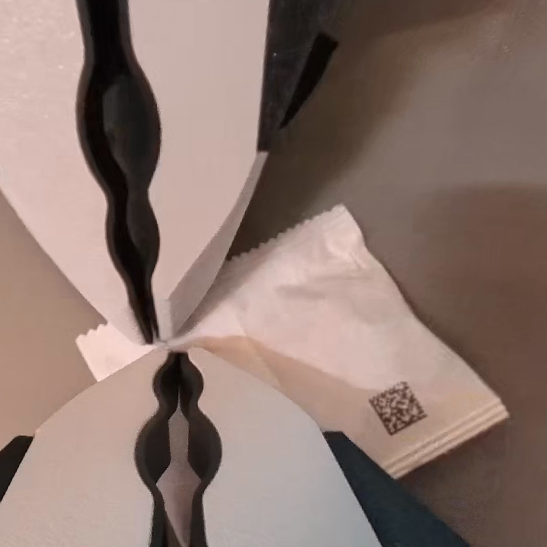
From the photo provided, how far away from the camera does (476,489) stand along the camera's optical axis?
0.485 ft

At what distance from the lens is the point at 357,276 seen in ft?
0.53

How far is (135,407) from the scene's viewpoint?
0.316 feet

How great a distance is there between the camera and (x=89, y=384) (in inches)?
5.29

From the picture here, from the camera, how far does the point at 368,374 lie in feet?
0.48

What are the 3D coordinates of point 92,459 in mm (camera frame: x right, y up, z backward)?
(-32, -33, -80)

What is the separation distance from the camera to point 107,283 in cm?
11.9

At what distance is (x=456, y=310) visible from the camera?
0.17 meters

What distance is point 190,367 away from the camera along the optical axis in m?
0.11

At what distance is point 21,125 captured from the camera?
10.4 cm

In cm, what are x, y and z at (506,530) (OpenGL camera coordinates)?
(6.6, -7.5, -14.5)
